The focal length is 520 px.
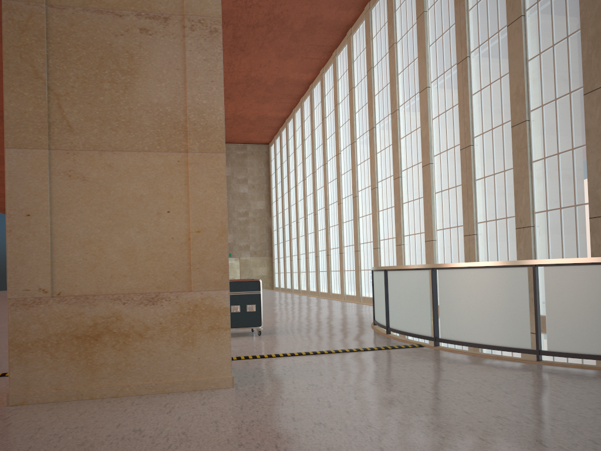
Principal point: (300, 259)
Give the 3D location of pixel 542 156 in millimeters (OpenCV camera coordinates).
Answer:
(7742, -3302, 16649)

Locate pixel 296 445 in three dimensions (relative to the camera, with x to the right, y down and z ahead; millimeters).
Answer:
(-43, 1809, 5057)

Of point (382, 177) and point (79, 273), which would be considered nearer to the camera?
point (79, 273)

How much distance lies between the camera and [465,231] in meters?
20.9

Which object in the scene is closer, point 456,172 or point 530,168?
point 530,168

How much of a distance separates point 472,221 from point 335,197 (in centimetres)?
1847

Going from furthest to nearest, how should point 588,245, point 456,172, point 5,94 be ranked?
point 456,172
point 588,245
point 5,94

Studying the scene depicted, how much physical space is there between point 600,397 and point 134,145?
23.3 ft

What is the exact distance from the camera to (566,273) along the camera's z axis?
8623mm

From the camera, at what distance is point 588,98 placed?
14547 millimetres

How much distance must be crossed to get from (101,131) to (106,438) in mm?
4312

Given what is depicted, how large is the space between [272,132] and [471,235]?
40.7m

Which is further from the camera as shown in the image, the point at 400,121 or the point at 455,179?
the point at 400,121

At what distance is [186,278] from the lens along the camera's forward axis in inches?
302

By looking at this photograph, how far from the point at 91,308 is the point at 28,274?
0.95 m

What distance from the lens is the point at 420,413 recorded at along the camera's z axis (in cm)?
602

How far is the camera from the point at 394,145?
89.6ft

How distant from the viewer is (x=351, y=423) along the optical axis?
5.72 metres

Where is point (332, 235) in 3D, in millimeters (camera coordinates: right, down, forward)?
(2399, -1783, 38947)

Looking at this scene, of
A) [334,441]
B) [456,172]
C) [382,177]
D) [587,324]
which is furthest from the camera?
[382,177]

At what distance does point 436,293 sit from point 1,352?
33.9 feet

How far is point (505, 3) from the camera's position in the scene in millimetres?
18255

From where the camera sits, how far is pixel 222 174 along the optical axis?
7826 mm
